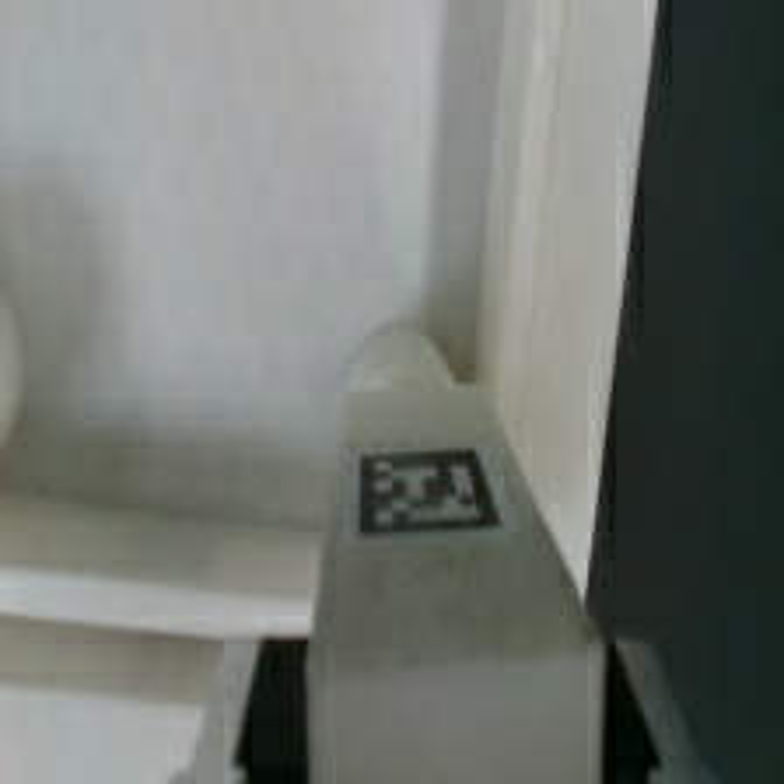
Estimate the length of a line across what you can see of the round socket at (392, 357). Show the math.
True span ≈ 2.3 cm
Edges: (356, 361), (443, 353)
Span in pixels = √((443 − 356)² + (361 − 353)²) = 87 px
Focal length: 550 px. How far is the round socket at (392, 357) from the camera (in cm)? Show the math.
Distance = focal length × true span ÷ span in pixels = 550 × 2.3 ÷ 87 = 14.5 cm
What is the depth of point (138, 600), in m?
0.126
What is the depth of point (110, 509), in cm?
14.6
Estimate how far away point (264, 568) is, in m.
0.138
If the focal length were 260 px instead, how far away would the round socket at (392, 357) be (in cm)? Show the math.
Distance = focal length × true span ÷ span in pixels = 260 × 2.3 ÷ 87 = 6.9 cm
